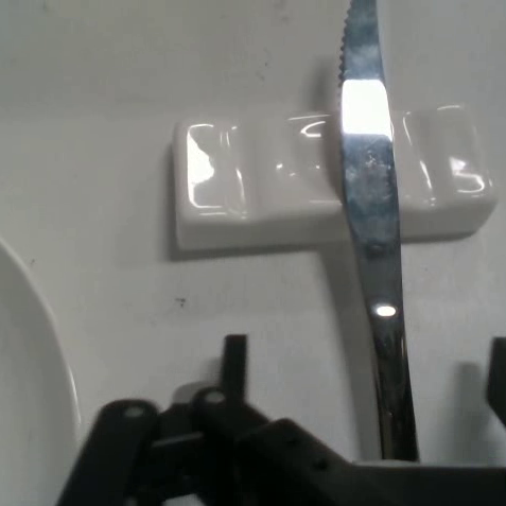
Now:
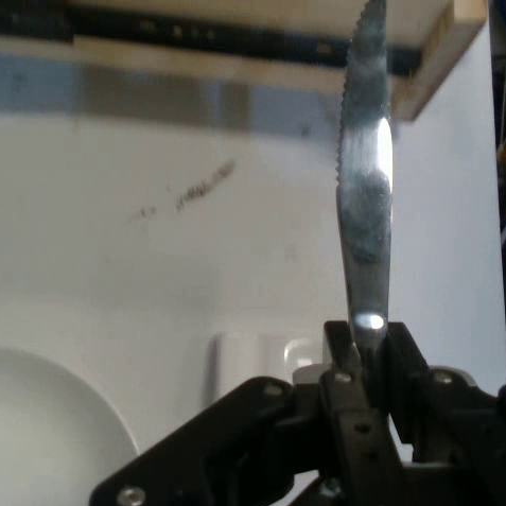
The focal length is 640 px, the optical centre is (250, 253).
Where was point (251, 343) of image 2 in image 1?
[228, 134]
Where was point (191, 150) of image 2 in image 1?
out of view
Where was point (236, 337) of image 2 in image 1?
[201, 129]
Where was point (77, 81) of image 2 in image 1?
out of view
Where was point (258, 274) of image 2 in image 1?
[229, 49]
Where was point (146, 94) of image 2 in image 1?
out of view
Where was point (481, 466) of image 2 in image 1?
on the gripper
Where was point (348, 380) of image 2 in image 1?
on the gripper
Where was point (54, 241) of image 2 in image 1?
out of view
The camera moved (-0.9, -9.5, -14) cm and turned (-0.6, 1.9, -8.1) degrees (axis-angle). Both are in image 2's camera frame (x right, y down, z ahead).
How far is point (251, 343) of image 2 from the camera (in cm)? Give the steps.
In image 1: (228, 134)
Lens distortion: small
Without the rotation = (228, 134) rotated by (0.6, -1.9, 8.1) degrees = (224, 123)
Disparity in y = 123 − 343 = -220 px
Pixels from centre = 123 − 253 = -130 px
Depth = (focal length × move down − pixels from centre × move ahead) / disparity = (640 × (-9.5) − (-130) × (-14)) / (-220) = (-6080 − 1820) / (-220) = -7900 / (-220) = 35.9 cm
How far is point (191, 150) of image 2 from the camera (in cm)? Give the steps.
In image 1: out of view, so can't triangulate
Depth ≈ 40.7 cm
